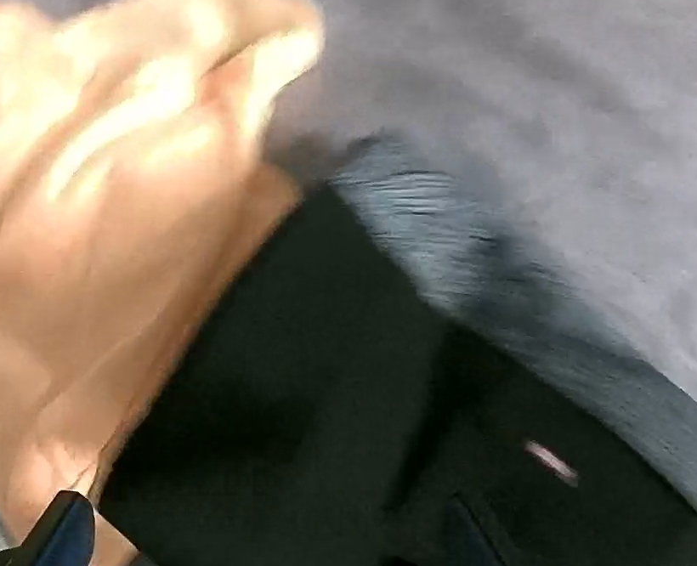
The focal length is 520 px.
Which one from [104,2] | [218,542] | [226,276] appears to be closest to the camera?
[218,542]

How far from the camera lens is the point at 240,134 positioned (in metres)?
0.24

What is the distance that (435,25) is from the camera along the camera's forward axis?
222mm

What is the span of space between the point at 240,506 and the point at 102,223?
161mm

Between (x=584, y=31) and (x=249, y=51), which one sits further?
(x=249, y=51)

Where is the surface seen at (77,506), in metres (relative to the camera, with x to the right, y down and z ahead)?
(-0.058, 0.047, 0.094)

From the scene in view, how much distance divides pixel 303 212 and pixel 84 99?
163 mm

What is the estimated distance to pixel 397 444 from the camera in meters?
0.19

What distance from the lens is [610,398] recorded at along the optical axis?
170mm

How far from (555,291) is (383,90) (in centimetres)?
11.5

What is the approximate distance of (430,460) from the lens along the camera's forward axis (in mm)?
194

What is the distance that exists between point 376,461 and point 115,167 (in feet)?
0.62

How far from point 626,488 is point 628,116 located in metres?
0.15

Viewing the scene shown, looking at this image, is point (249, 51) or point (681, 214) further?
point (249, 51)

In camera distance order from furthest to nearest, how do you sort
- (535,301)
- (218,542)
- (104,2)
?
(104,2), (535,301), (218,542)

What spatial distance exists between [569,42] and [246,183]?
166mm

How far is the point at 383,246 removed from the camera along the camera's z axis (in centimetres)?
21.0

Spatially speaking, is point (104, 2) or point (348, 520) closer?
point (348, 520)

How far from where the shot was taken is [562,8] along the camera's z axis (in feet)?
0.67

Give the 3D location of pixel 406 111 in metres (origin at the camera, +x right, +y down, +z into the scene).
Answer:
(0.028, -0.077, 0.226)

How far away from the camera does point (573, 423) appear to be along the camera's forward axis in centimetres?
17.9

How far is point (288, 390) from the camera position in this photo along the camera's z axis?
192mm

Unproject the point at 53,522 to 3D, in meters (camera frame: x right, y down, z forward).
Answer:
(-0.058, 0.047, 0.084)
